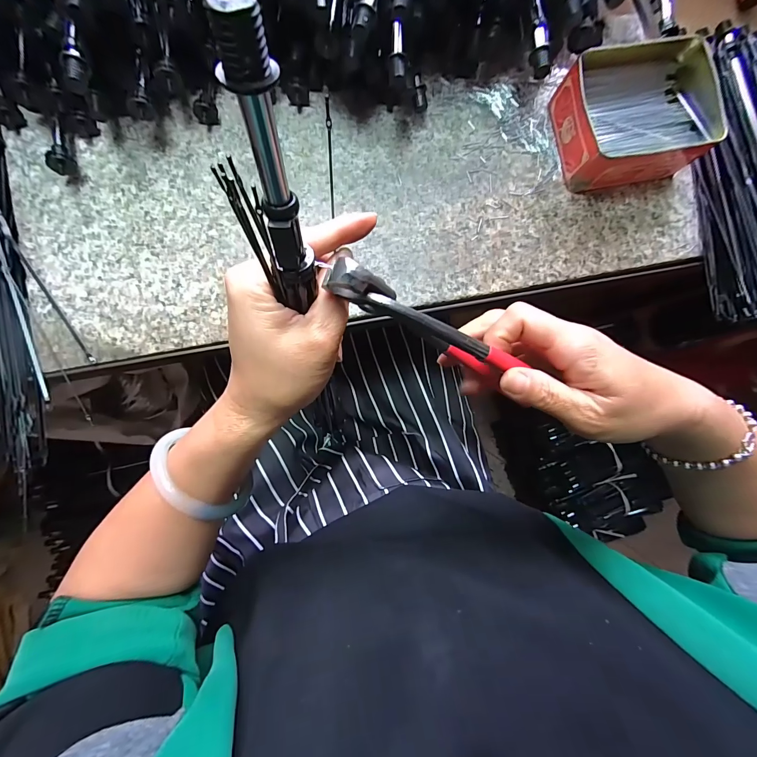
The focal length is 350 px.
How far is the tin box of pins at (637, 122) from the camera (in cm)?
31.6
